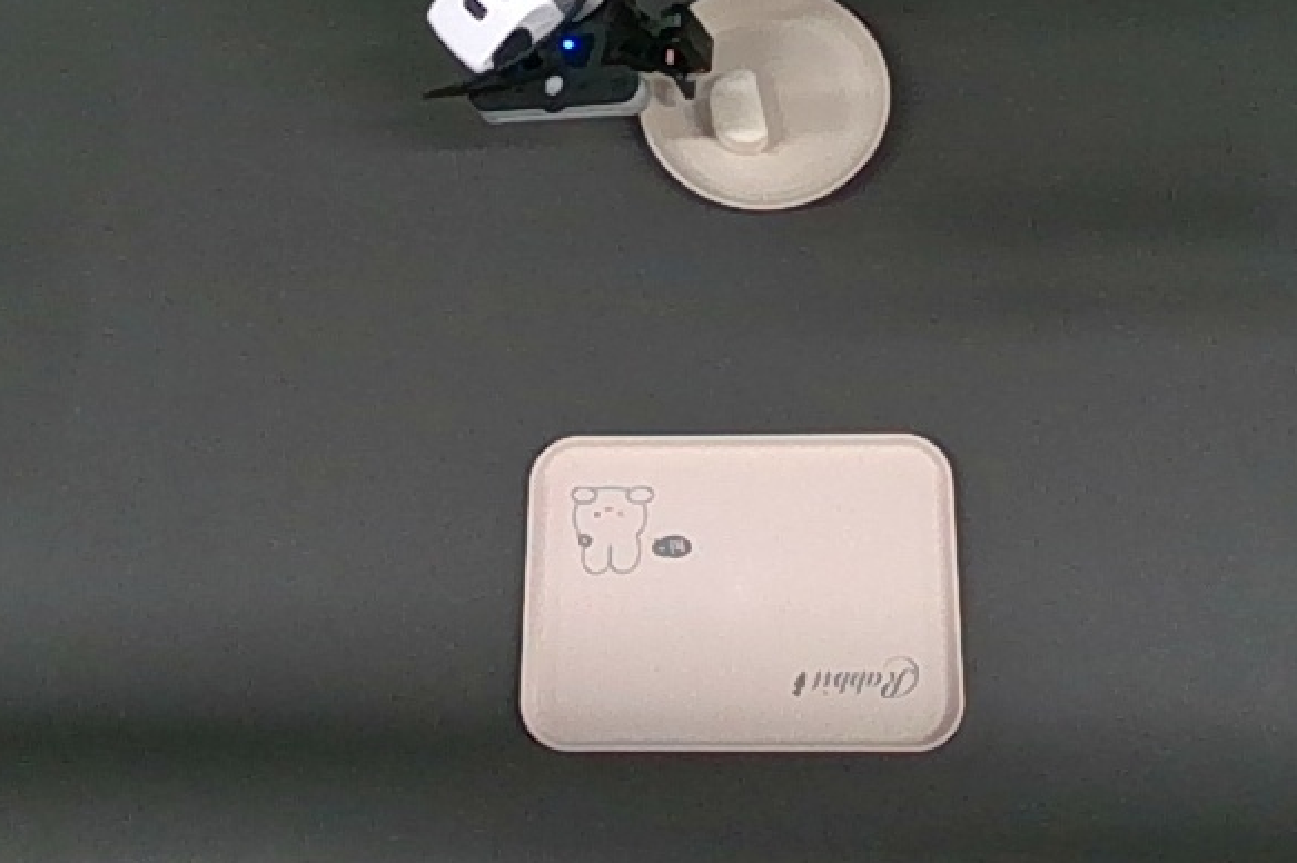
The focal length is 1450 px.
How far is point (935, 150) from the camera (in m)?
1.14
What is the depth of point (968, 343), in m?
1.08
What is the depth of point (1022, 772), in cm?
97.8
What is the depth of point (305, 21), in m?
1.20
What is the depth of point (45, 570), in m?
1.05
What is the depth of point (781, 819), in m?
0.97
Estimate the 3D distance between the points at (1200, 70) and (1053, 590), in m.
0.43
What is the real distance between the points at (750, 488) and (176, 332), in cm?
45.5
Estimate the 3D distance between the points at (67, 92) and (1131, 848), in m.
0.99
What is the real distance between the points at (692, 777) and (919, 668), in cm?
17.2
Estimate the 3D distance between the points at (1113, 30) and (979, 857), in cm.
63.6
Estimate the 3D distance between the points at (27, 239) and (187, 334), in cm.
16.3
